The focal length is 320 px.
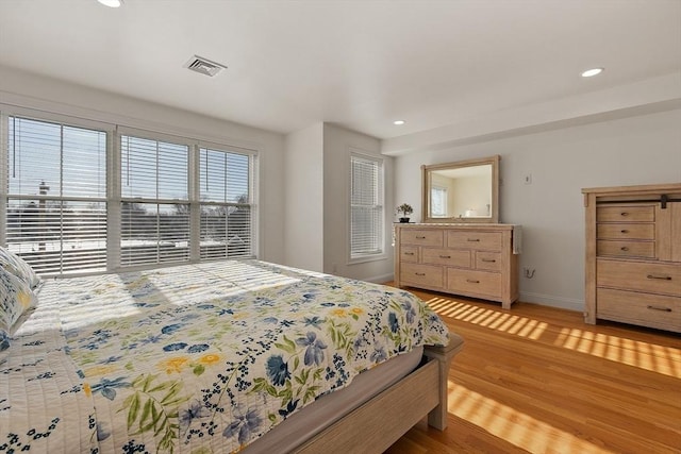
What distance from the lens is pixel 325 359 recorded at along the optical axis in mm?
1103

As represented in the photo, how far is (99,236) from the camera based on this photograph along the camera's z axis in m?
3.20

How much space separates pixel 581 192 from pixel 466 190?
1.30 meters

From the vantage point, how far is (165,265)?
11.8 ft

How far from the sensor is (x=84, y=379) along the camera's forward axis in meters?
0.77

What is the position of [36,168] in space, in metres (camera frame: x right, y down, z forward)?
(-2.73, -0.53, 2.85)

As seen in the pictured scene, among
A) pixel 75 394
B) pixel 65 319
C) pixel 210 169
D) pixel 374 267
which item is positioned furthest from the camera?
pixel 374 267

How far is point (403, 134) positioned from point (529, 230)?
215 centimetres

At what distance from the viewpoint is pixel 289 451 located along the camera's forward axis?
3.29 feet

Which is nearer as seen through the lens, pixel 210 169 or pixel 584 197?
pixel 584 197

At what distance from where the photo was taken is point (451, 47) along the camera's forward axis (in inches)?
92.4

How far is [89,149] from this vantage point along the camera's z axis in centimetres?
311

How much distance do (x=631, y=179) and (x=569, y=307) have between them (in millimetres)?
1537

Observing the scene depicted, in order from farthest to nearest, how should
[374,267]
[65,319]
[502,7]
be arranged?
[374,267] → [502,7] → [65,319]

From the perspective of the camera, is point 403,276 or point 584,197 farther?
point 403,276

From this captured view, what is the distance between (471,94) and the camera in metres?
3.21

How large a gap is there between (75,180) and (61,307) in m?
2.23

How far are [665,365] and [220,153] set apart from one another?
467 cm

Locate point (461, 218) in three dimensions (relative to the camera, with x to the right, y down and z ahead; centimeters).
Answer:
(168, -12, 441)

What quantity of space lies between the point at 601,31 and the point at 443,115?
1.77 metres

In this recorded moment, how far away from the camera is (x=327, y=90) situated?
3135mm

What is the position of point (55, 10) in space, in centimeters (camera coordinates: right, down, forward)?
(-173, -132, 193)

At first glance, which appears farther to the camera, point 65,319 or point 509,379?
point 509,379
